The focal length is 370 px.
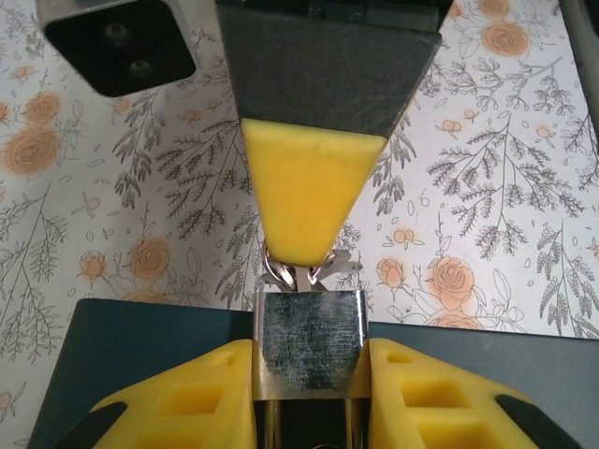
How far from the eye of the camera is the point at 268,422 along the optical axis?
85 mm

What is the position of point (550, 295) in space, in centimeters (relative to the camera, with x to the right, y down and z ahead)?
(15.5, 4.4, 22.5)

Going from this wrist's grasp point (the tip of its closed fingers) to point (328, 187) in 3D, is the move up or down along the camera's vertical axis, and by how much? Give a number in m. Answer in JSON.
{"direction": "up", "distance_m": 0.043}

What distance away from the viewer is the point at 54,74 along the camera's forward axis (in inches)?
12.43

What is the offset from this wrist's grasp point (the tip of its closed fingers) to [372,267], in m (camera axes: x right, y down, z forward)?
(0.043, -0.007, 0.144)

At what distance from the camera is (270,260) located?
0.106 m

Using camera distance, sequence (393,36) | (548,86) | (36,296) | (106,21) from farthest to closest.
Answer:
1. (548,86)
2. (36,296)
3. (106,21)
4. (393,36)

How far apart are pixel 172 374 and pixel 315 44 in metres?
0.073

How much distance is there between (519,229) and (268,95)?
0.225 m

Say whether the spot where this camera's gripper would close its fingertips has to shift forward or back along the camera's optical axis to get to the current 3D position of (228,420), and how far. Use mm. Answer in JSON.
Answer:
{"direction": "back", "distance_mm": 35}

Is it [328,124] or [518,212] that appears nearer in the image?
[328,124]

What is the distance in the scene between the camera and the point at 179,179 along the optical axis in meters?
0.269

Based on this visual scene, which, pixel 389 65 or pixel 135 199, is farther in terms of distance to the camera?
pixel 135 199

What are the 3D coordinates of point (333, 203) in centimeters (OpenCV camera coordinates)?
(0.8, -0.5, 9.0)

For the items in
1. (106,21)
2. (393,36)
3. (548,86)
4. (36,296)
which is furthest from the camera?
(548,86)

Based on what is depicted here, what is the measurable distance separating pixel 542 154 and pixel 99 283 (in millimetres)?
324

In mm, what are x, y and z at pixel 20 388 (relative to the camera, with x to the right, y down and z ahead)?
(-171, 99, 218)

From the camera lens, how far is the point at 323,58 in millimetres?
74

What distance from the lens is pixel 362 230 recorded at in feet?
0.811

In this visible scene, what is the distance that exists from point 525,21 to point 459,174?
17.2 centimetres

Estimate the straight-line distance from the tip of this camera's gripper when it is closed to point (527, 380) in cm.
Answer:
5.8

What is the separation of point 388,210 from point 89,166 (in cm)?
22.7

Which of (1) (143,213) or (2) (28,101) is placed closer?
(1) (143,213)

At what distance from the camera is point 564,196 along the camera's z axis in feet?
0.820

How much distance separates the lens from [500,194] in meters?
0.253

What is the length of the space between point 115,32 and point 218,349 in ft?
0.365

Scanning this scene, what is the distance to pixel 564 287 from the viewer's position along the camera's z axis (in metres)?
0.227
